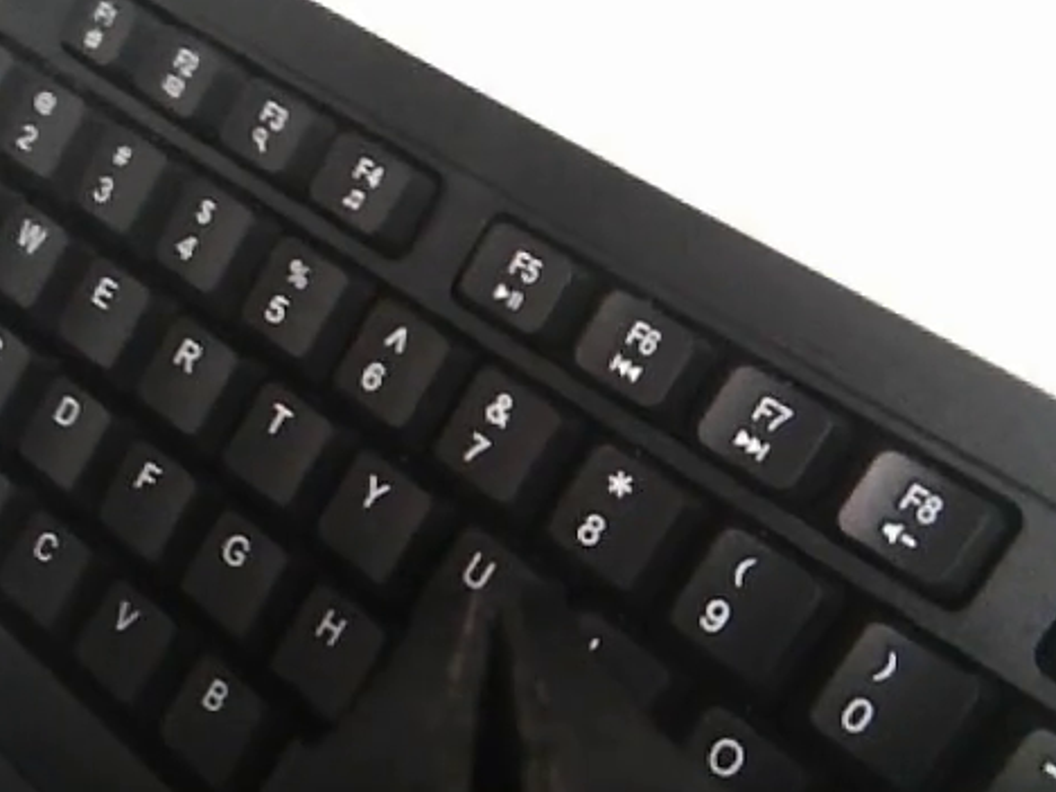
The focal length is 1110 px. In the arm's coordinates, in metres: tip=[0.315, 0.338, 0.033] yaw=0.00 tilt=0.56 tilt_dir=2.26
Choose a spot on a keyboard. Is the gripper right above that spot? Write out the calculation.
Keyboard: at (197, 339)
Where the gripper would land: (558, 689)
Offset right in the image ~ -0.058 m
Offset up in the image ~ 0.047 m
Image right, in the arm's axes = (cos(yaw), sin(yaw)) = (cos(0.00), sin(0.00)) = (1.000, 0.000)
Image up, in the arm's axes = (-sin(yaw), cos(yaw)) = (0.000, 1.000)
Move = offset right * image right + offset up * image up = -0.058 * (1.000, 0.000) + 0.047 * (0.000, 1.000) = (-0.058, 0.047) m
New position = tip + move = (0.315, 0.338) + (-0.058, 0.047) = (0.257, 0.385) m
Length of the move = sqrt((-0.058)**2 + 0.047**2) = 0.075 m
Lined up (within 0.02 m)? 0.075 >= 0.02, so no
